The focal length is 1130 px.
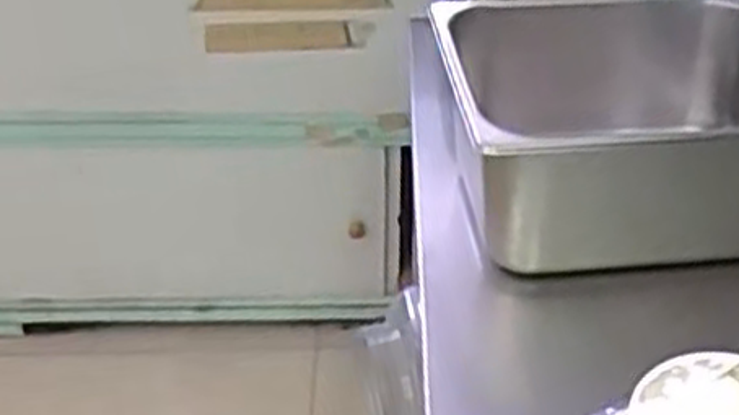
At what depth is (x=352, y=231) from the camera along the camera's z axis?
6.584ft

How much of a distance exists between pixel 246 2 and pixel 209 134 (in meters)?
0.254

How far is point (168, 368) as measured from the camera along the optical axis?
81.26 inches

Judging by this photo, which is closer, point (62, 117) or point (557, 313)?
point (557, 313)

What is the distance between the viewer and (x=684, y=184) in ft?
2.903

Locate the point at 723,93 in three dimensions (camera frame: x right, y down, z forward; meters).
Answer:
(0.359, -0.116, 1.116)

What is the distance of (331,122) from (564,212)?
1.022 m

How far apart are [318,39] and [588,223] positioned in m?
0.935

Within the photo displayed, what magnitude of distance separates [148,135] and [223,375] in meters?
0.455

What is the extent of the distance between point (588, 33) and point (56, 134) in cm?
104.7

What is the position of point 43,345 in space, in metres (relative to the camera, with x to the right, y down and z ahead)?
(-0.566, 0.242, 2.094)

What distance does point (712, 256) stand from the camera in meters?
0.943

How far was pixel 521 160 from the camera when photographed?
0.860 meters

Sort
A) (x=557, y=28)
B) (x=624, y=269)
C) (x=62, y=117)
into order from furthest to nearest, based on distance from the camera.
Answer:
(x=62, y=117) > (x=557, y=28) > (x=624, y=269)

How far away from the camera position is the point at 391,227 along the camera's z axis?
196.5cm

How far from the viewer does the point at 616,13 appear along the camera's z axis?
1080 mm

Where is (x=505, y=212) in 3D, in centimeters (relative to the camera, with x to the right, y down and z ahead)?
(10.9, 0.4, 90.1)

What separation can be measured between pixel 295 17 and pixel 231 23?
96mm

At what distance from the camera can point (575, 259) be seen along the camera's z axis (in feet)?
3.081

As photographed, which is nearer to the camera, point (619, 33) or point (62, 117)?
point (619, 33)

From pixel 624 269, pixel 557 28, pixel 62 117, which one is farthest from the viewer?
pixel 62 117

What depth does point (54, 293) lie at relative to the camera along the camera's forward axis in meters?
2.099
